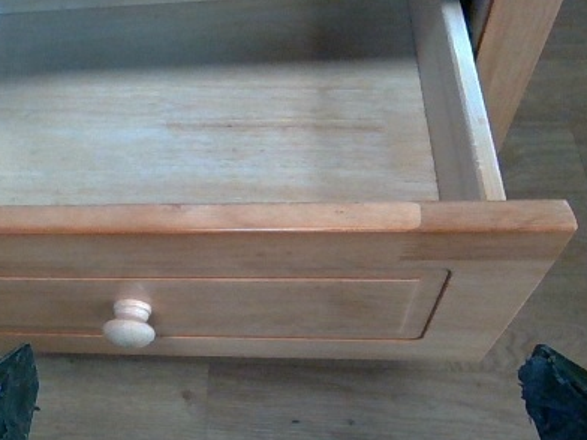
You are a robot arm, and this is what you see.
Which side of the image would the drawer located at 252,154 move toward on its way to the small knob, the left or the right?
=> left
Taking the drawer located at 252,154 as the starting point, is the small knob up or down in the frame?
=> down
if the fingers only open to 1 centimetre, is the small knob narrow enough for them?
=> No.
